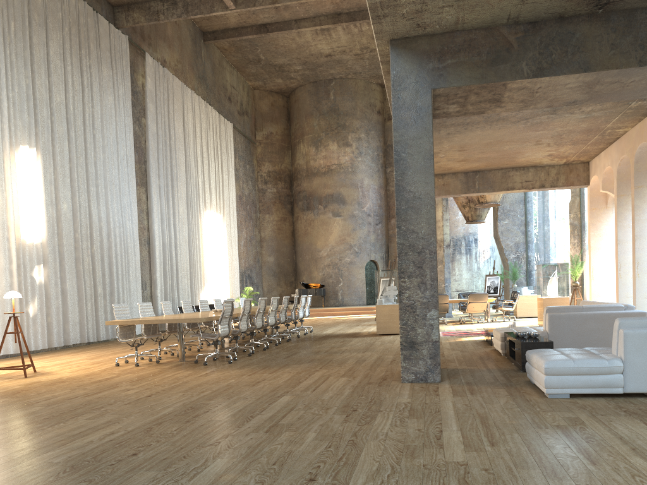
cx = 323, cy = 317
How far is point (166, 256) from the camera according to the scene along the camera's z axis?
58.5 feet

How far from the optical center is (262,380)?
6953 millimetres

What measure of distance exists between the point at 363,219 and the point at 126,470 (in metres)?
25.2

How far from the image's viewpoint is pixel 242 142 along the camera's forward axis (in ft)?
86.5

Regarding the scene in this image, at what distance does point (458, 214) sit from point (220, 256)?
38.2 feet

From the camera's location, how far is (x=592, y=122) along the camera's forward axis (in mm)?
9743

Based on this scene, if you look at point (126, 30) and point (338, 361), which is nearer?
point (338, 361)

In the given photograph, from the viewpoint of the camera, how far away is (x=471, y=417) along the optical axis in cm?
452

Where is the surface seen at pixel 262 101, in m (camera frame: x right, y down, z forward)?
(-3.13, -11.10, 28.49)

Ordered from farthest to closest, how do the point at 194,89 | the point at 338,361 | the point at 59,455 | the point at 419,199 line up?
the point at 194,89 → the point at 338,361 → the point at 419,199 → the point at 59,455

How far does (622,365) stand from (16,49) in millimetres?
12820

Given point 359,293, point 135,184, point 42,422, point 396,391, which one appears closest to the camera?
point 42,422

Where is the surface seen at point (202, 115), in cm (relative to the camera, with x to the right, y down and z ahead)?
(-464, -773, 2128)

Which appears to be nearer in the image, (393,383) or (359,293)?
(393,383)

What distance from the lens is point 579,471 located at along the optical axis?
3.13 m

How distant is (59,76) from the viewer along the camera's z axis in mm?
12995

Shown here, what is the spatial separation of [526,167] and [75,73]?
11.1 metres

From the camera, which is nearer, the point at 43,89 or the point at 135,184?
the point at 43,89

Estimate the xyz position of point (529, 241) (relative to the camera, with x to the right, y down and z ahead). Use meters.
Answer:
(9.61, -3.54, 25.87)

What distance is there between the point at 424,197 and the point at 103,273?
35.2ft

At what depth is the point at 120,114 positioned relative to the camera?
15.5 metres

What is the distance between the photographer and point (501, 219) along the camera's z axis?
19.5m

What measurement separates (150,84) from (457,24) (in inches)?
548
